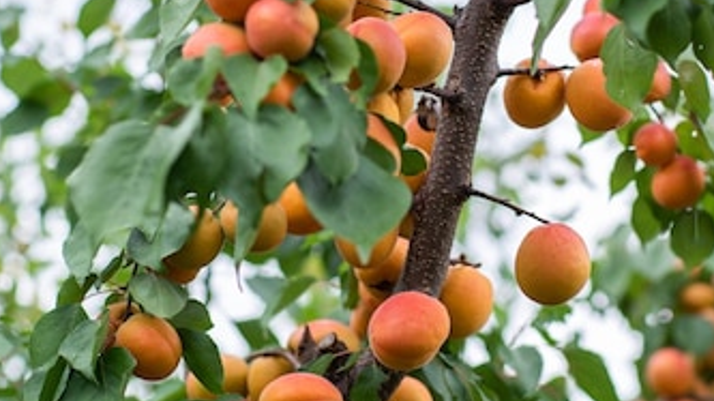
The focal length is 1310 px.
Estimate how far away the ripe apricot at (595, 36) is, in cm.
101.8
